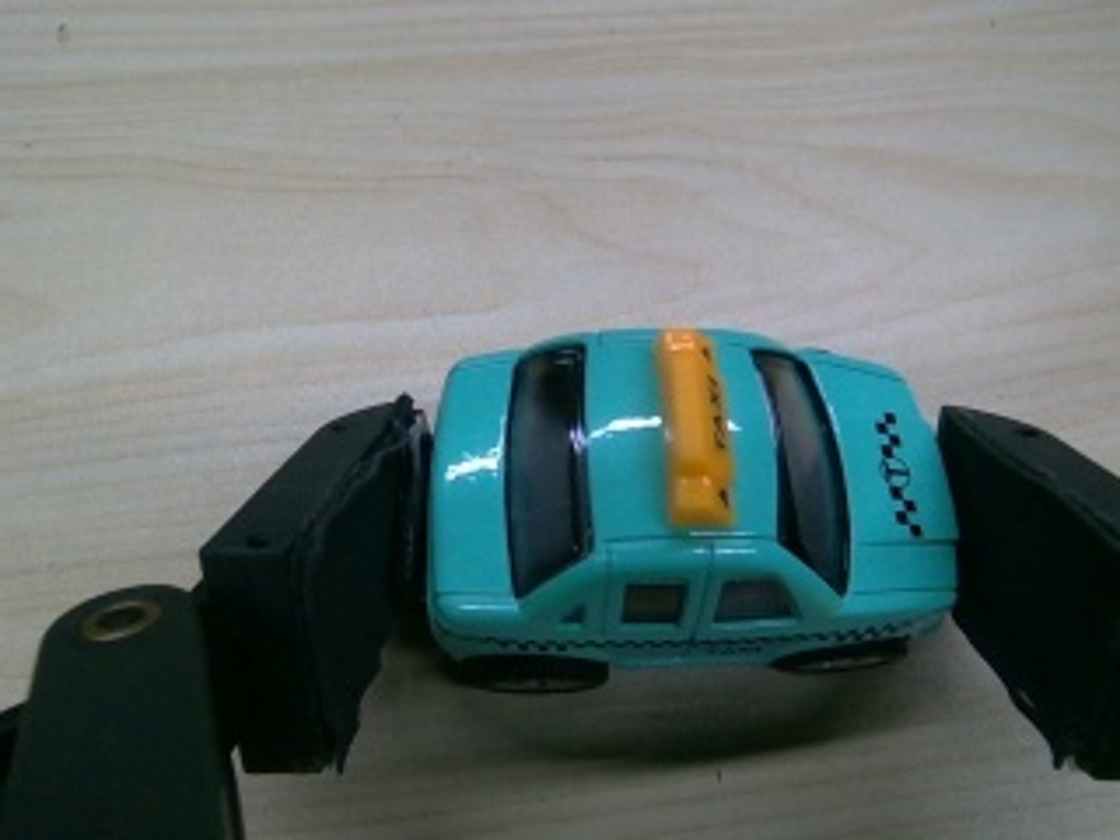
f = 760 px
Operator: Before I do anything, I need to know how wide the teal toy taxi located at (x=694, y=512) is.
Robot: Around 0.035 m across.
Operator: how long the teal toy taxi located at (x=694, y=512) is?
Robot: Approximately 0.056 m.
Operator: What's the depth to the teal toy taxi located at (x=694, y=512)?
Robot: Roughly 0.069 m.
